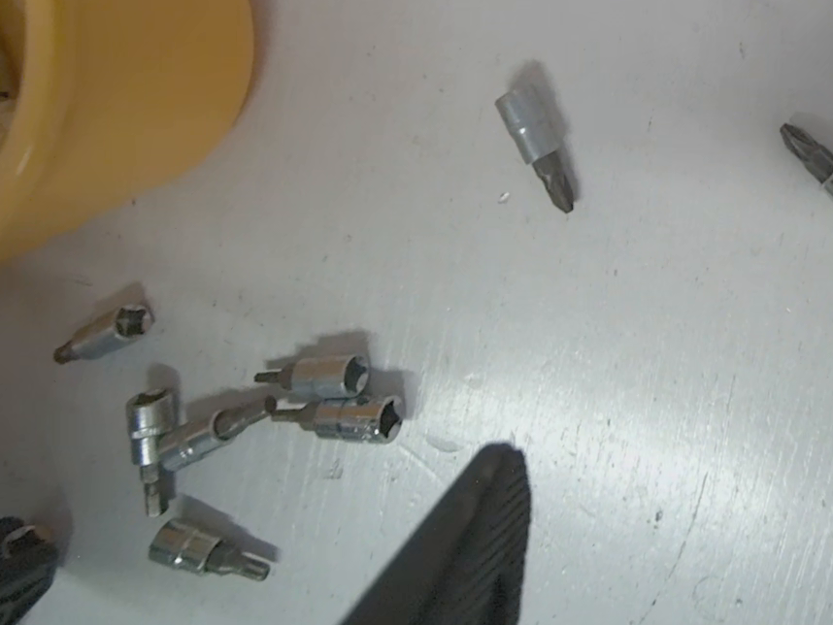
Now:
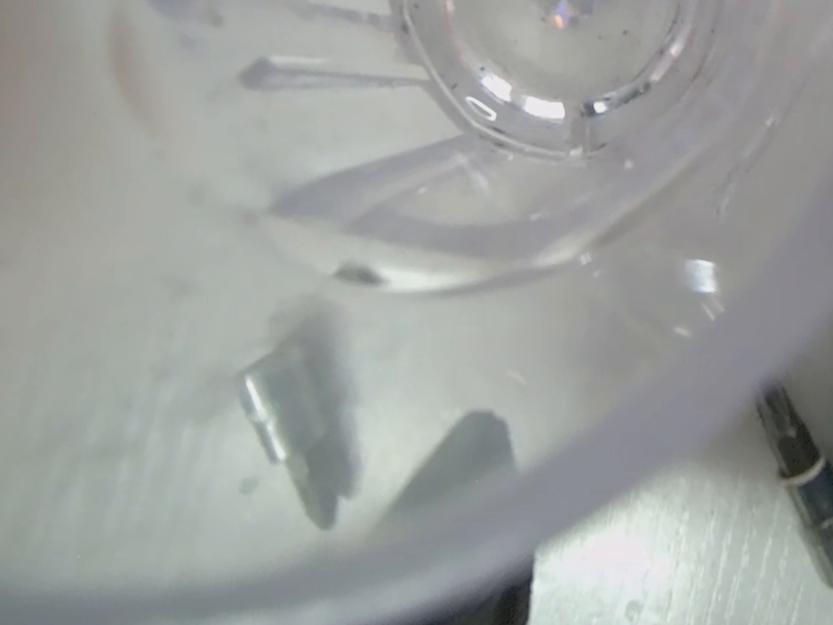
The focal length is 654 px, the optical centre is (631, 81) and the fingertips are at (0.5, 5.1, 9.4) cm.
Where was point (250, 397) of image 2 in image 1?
[507, 111]
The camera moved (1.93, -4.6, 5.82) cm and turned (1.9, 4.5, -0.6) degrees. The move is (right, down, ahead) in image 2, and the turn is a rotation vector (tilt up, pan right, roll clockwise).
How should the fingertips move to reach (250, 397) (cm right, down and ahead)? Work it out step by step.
In image 1: (507, 111)
Lens distortion: small
Corrected for the turn = (507, 111) rotated by (-1.9, -4.5, 0.6) degrees = (452, 132)
Parallax in y = 132 - 397 = -265 px
Pixels from centre = 132 - 81 = 51 px
Depth = (focal length · move down - pixels from centre · move ahead) / parallax = (654 · (-4.6) - 51 · 5.82) / (-265) = (-3008.4 - 296.82) / (-265) = -3305.22 / (-265) = 12.5 cm
Right of the camera ≈ -7.3 cm
Down from the camera ≈ 5.7 cm
Offset = (right, down, depth) - fingertips = (-7.3, 5.7, 12.5) - (0.5, 5.1, 9.4) = (-7.8, 0.6, 3.1) cm
Would the fingertips close on that exact spot? no
